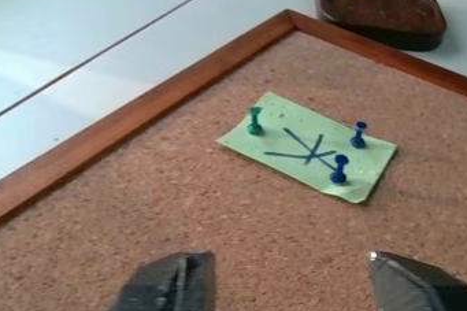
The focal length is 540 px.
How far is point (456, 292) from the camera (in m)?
0.079
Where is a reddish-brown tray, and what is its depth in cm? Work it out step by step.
Position in the image: (397, 33)
Edges: (316, 3), (445, 21)
Size in pixels = sqrt((445 - 316)^2 + (21 - 3)^2) = 130 px
Physical size: about 8.9 cm
Depth = focal length * physical size / size in pixels = 540 * 8.9 / 130 = 37.0 cm
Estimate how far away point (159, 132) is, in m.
0.264
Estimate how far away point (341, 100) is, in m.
0.298
